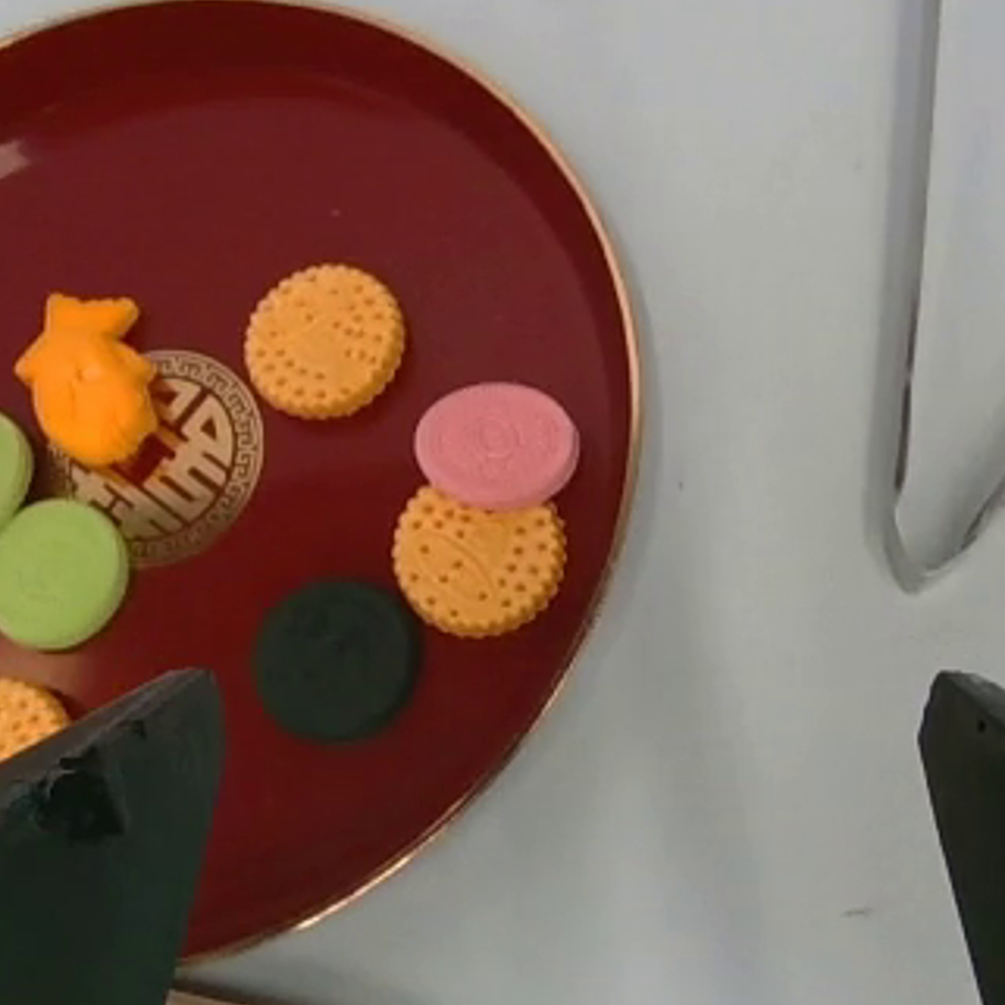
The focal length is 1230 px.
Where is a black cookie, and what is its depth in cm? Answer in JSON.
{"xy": [336, 655], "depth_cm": 33.1}
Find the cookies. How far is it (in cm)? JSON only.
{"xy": [480, 561], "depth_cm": 33.5}
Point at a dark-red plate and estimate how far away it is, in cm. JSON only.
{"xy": [189, 186], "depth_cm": 39.6}
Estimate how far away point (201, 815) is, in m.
0.147
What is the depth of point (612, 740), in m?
0.331
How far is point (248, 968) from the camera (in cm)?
32.6
